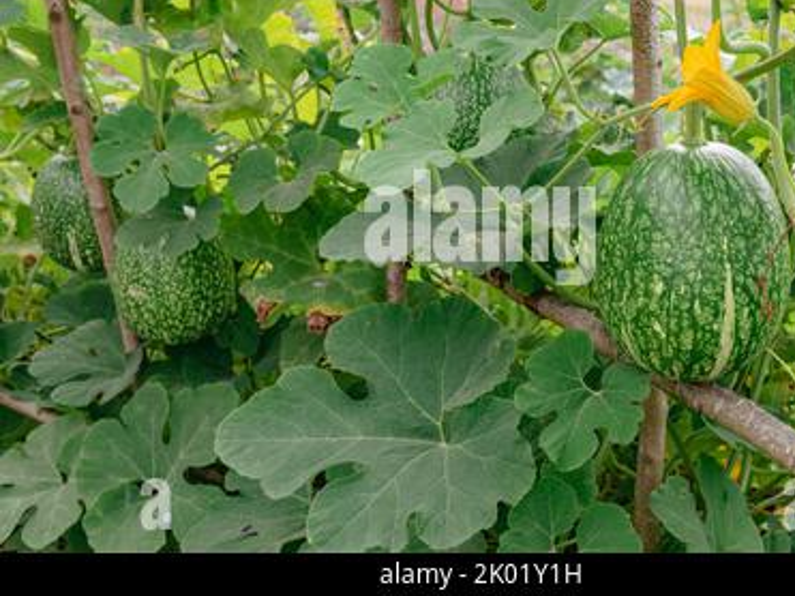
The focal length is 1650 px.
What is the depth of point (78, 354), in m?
1.904
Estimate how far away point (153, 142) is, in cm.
183.0
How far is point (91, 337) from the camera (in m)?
1.925
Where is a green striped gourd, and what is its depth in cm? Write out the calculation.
Location: (693, 262)
Opposite edges: (686, 380), (701, 144)
Apparent span = √((701 - 686)² + (380 - 144)²) = 236 px
Actual span ≈ 21.7 cm
Distance = focal length · actual span / apparent span = 1650 · 21.7 / 236 = 151.7 cm
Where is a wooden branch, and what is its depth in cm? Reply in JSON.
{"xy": [641, 146], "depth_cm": 173.2}
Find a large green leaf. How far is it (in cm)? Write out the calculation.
Location: (393, 429)
Opposite edges: (228, 464), (508, 404)
Apparent span = √((508 - 228)² + (464 - 404)²) = 286 px
Actual span ≈ 28.3 cm
Distance = focal length · actual span / apparent span = 1650 · 28.3 / 286 = 163.3 cm
